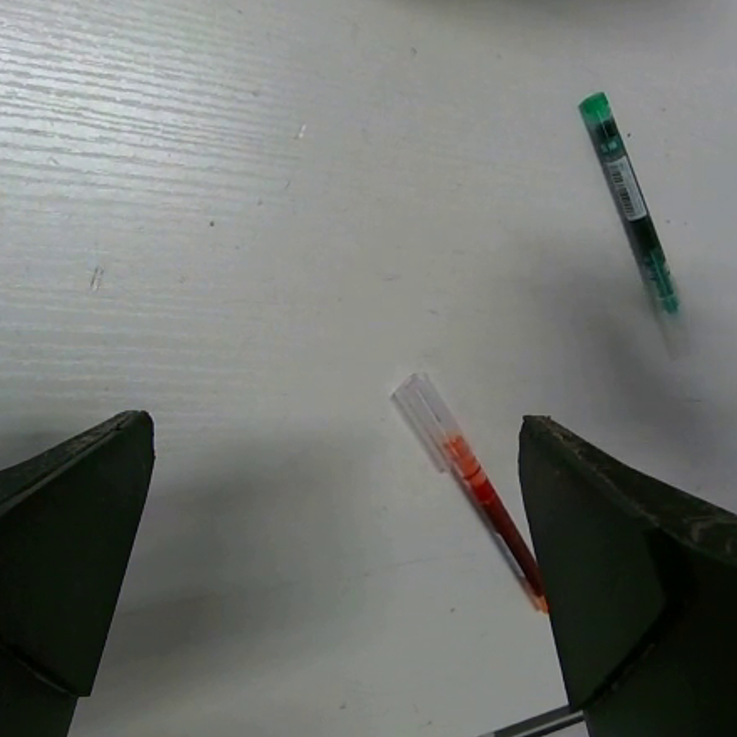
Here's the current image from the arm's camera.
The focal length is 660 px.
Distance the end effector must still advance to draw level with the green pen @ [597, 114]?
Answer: 17.8 cm
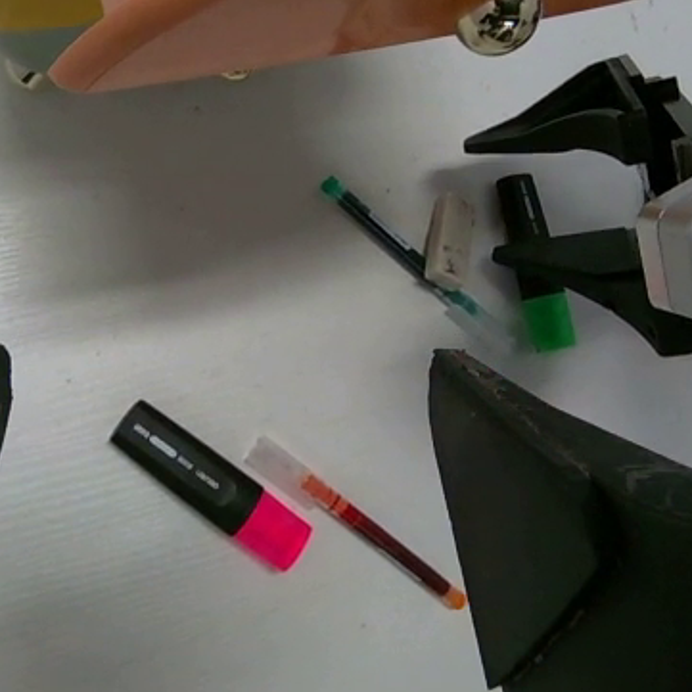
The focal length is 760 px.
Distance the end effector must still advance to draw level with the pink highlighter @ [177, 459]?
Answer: 7.3 cm
